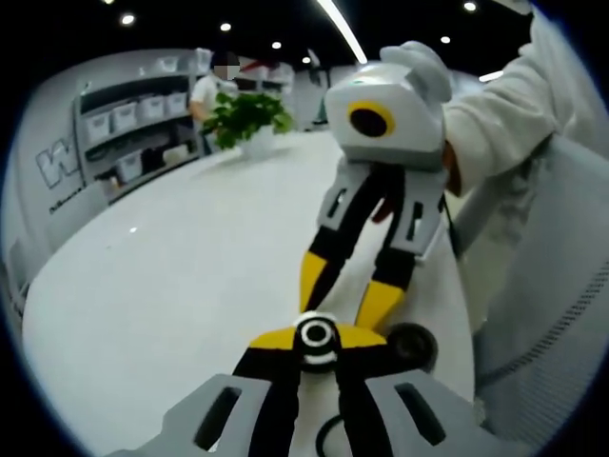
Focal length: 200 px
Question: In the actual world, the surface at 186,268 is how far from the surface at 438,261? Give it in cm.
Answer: 29.3

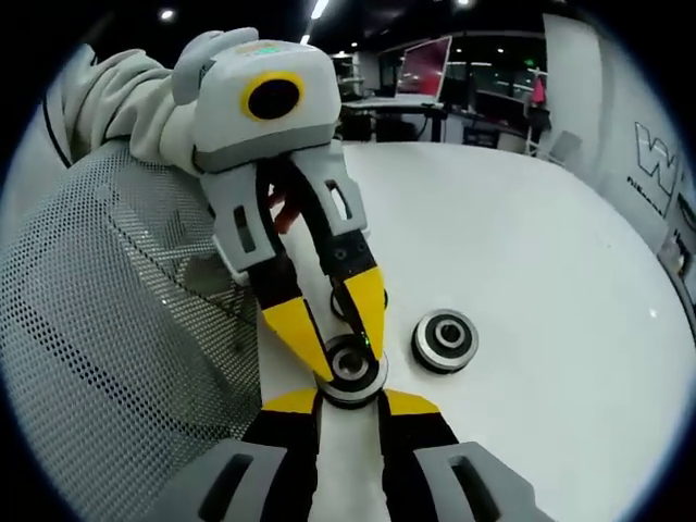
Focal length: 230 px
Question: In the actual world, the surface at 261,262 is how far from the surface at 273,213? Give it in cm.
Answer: 18.6

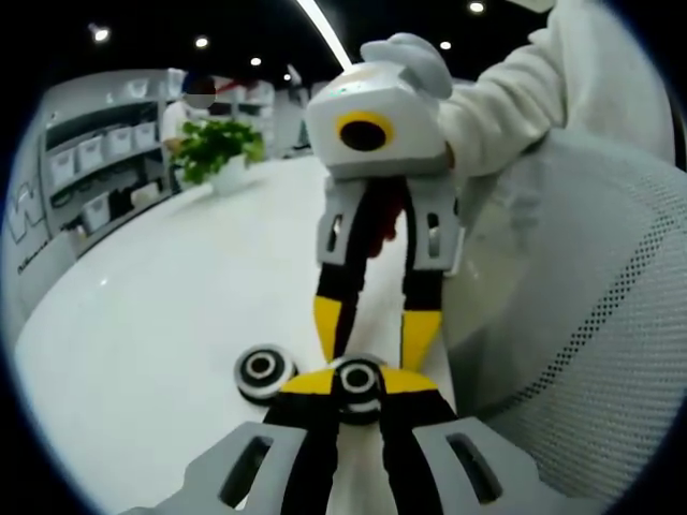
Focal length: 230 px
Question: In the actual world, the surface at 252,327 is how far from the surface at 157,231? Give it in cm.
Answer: 55.8

